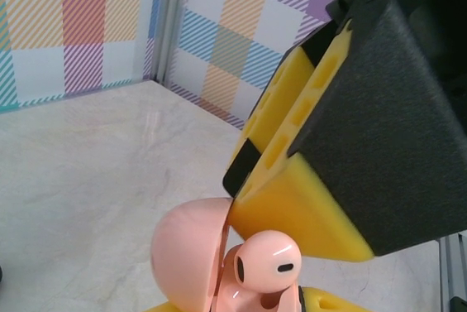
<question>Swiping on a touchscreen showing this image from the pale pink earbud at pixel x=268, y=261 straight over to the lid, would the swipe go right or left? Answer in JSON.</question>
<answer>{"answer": "left"}</answer>
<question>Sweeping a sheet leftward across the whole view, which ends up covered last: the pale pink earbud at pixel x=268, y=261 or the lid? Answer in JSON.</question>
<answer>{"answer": "the lid"}</answer>
